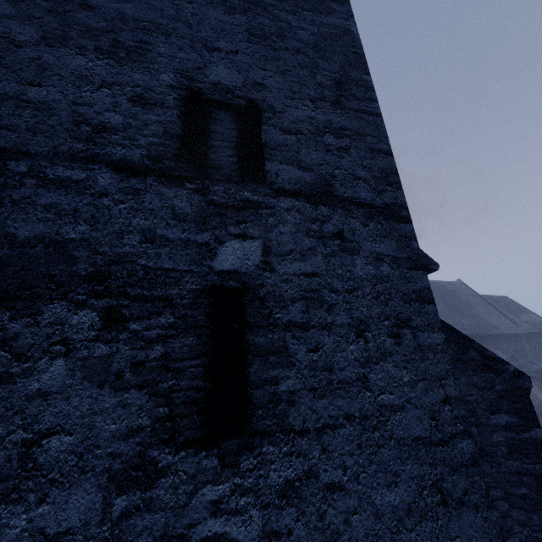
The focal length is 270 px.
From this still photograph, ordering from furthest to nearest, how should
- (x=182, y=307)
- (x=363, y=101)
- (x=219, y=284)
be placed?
(x=363, y=101) > (x=219, y=284) > (x=182, y=307)

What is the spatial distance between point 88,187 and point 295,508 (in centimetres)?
216

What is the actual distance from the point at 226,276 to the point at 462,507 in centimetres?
202

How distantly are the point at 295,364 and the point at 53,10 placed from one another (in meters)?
3.14

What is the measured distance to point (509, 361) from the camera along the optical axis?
70.3ft

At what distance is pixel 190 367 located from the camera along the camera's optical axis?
1.49 meters

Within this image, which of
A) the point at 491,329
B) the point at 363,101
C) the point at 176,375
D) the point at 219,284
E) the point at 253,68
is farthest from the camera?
the point at 491,329

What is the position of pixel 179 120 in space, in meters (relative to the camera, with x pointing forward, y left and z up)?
(2.04, 0.69, 1.13)

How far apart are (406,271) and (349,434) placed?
1279 millimetres

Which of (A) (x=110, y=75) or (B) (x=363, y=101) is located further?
(B) (x=363, y=101)

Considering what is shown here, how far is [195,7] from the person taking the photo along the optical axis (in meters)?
2.54

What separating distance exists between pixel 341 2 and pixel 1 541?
17.6ft

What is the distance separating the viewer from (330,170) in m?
2.31

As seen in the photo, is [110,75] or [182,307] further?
[110,75]

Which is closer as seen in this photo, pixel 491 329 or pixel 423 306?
pixel 423 306

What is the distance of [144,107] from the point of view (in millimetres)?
1988

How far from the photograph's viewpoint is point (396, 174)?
8.36ft

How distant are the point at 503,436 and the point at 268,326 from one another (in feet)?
15.4

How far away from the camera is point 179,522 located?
125cm

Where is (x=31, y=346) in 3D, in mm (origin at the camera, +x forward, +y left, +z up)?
(1319, 1165, -369)

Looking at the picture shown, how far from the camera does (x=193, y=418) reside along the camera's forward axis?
4.62 ft

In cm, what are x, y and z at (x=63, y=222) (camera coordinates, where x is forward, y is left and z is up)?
(156, 119, 28)

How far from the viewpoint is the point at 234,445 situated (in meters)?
1.42
